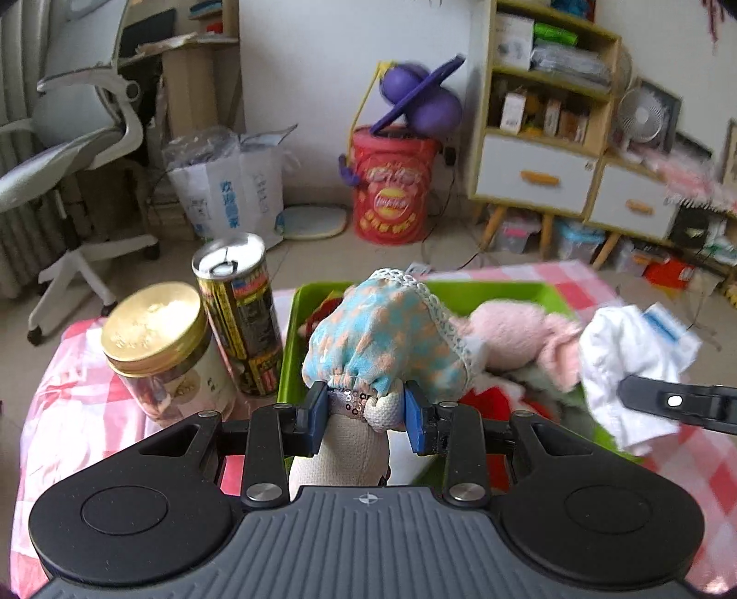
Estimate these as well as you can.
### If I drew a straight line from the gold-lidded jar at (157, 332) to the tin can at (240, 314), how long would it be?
6.0 centimetres

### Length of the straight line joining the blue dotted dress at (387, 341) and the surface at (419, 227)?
99.0 centimetres

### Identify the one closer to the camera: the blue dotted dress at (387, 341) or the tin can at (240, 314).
The blue dotted dress

